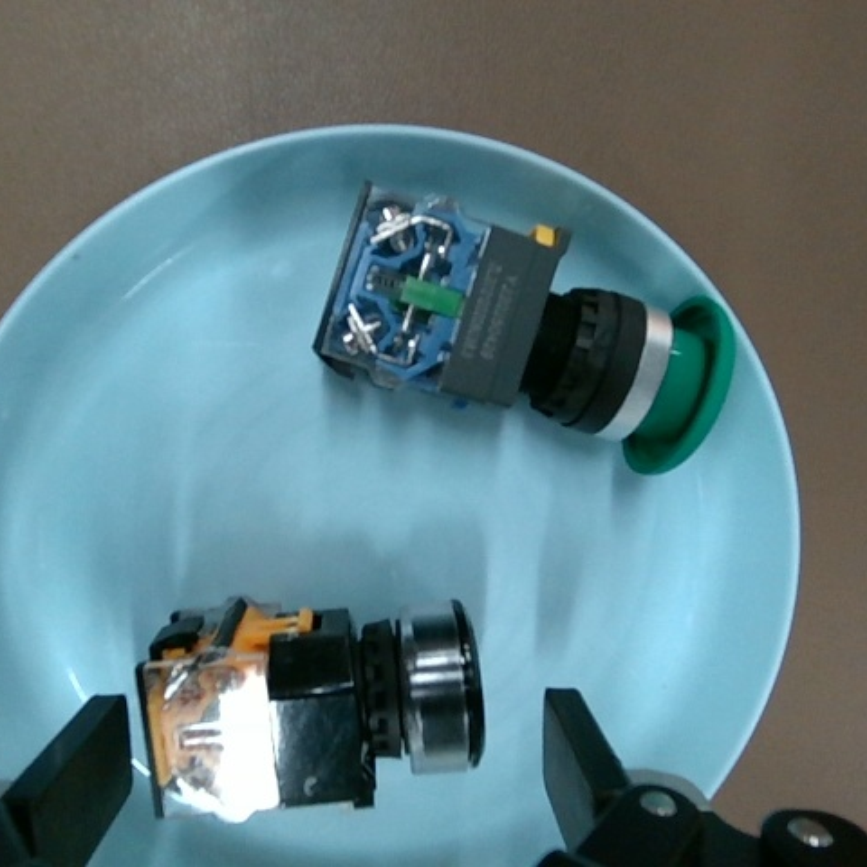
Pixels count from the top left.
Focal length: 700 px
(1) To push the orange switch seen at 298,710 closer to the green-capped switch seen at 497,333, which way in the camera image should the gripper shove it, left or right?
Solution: Right
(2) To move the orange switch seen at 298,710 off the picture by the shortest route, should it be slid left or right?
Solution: Left
